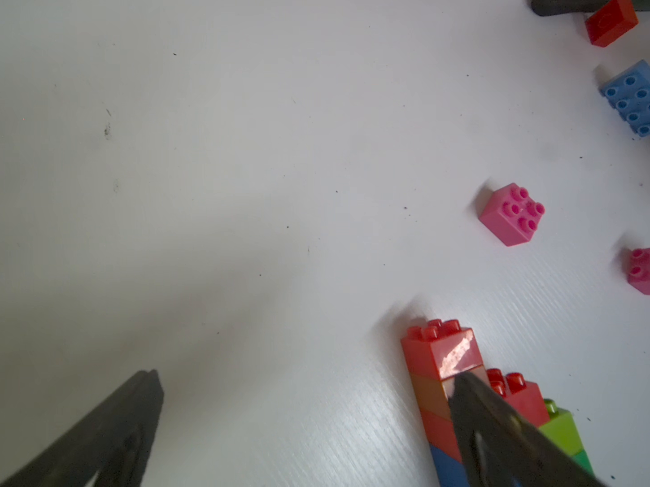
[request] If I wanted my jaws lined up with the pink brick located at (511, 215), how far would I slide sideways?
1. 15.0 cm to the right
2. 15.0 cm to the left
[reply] 1.
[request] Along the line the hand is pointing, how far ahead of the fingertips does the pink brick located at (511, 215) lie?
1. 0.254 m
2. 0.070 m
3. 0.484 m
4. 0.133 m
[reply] 4.
